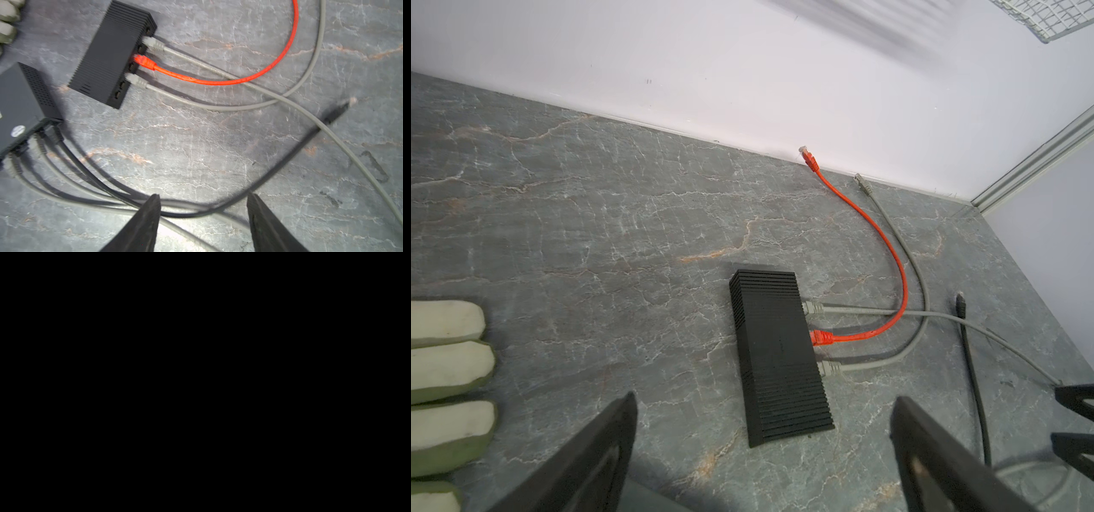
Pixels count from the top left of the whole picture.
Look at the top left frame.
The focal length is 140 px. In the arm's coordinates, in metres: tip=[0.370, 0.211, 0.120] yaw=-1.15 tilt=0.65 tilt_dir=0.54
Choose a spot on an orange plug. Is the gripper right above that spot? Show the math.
Orange plug: at (145, 62)
Where the gripper would land: (208, 173)
Gap right in the picture ≈ -0.090 m
Gap up in the picture ≈ 0.149 m
Picture right, in the arm's axes = (cos(yaw), sin(yaw)) = (cos(-1.15), sin(-1.15)) = (0.408, -0.913)
Picture up, in the arm's axes = (-sin(yaw), cos(yaw)) = (0.913, 0.408)
Move = gap right × picture right + gap up × picture up = -0.090 × (0.408, -0.913) + 0.149 × (0.913, 0.408) = (0.099, 0.143) m
Goal = tip + move = (0.370, 0.211) + (0.099, 0.143) = (0.469, 0.354) m
Distance to move = √(0.099² + 0.143²) = 0.174 m
Lined up (within 0.02 m)? 0.174 ≥ 0.02, so no
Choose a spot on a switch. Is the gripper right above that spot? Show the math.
Switch: at (111, 52)
Where the gripper would land: (208, 173)
Gap right in the picture ≈ -0.137 m
Gap up in the picture ≈ 0.160 m
Picture right, in the arm's axes = (cos(yaw), sin(yaw)) = (cos(-1.15), sin(-1.15)) = (0.408, -0.913)
Picture up, in the arm's axes = (-sin(yaw), cos(yaw)) = (0.913, 0.408)
Move = gap right × picture right + gap up × picture up = -0.137 × (0.408, -0.913) + 0.160 × (0.913, 0.408) = (0.090, 0.190) m
Goal = tip + move = (0.370, 0.211) + (0.090, 0.190) = (0.460, 0.401) m
Distance to move = √(0.090² + 0.190²) = 0.210 m
Lined up (within 0.02 m)? 0.210 ≥ 0.02, so no
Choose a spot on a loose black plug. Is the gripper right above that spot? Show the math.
Loose black plug: at (336, 112)
Where the gripper would land: (208, 173)
Gap right in the picture ≈ 0.179 m
Gap up in the picture ≈ 0.079 m
Picture right, in the arm's axes = (cos(yaw), sin(yaw)) = (cos(-1.15), sin(-1.15)) = (0.408, -0.913)
Picture up, in the arm's axes = (-sin(yaw), cos(yaw)) = (0.913, 0.408)
Move = gap right × picture right + gap up × picture up = 0.179 × (0.408, -0.913) + 0.079 × (0.913, 0.408) = (0.145, -0.131) m
Goal = tip + move = (0.370, 0.211) + (0.145, -0.131) = (0.515, 0.080) m
Distance to move = √(0.145² + (-0.131)²) = 0.195 m
Lined up (within 0.02 m)? 0.195 ≥ 0.02, so no
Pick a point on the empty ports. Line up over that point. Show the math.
Empty ports: at (117, 95)
Where the gripper would land: (208, 173)
Gap right in the picture ≈ -0.132 m
Gap up in the picture ≈ 0.105 m
Picture right, in the arm's axes = (cos(yaw), sin(yaw)) = (cos(-1.15), sin(-1.15)) = (0.408, -0.913)
Picture up, in the arm's axes = (-sin(yaw), cos(yaw)) = (0.913, 0.408)
Move = gap right × picture right + gap up × picture up = -0.132 × (0.408, -0.913) + 0.105 × (0.913, 0.408) = (0.042, 0.163) m
Goal = tip + move = (0.370, 0.211) + (0.042, 0.163) = (0.412, 0.374) m
Distance to move = √(0.042² + 0.163²) = 0.168 m
Lined up already (within 0.02 m)? 0.168 ≥ 0.02, so no
